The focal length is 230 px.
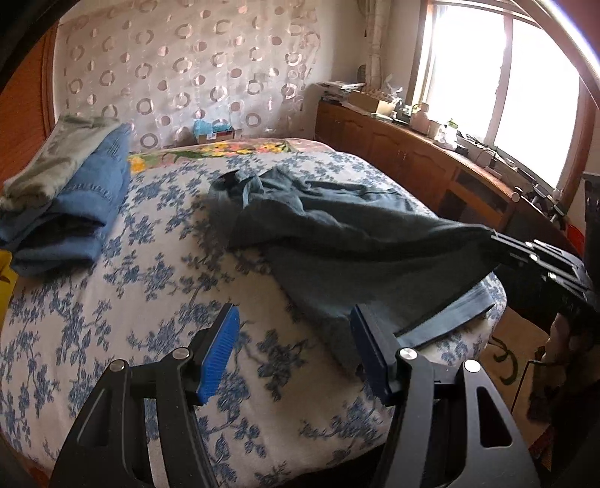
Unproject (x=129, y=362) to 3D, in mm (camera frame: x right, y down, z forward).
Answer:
(-124, 82, 127)

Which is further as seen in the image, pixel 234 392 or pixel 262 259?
pixel 262 259

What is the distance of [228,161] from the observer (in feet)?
1.297

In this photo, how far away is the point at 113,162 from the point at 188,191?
0.123 metres

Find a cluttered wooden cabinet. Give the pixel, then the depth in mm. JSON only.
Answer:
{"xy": [405, 158], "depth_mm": 1284}

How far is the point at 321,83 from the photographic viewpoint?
67.67 inches

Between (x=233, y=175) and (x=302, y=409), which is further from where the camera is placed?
(x=233, y=175)

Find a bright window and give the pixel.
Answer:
(524,85)

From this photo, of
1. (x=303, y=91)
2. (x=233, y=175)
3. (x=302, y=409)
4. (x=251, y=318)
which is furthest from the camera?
(x=303, y=91)

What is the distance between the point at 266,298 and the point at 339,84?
2.094 m

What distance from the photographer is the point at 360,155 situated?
5.378ft

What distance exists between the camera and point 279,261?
22.0 cm

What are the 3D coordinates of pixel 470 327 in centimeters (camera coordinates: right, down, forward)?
(18.4, 7.9, 18.2)

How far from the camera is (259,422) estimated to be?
0.116 meters

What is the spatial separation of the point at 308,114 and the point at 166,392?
2299mm

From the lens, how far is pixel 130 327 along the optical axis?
14.8 cm

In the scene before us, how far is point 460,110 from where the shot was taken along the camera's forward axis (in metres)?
1.153

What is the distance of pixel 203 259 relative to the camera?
214 mm

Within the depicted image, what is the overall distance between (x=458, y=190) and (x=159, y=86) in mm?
2174
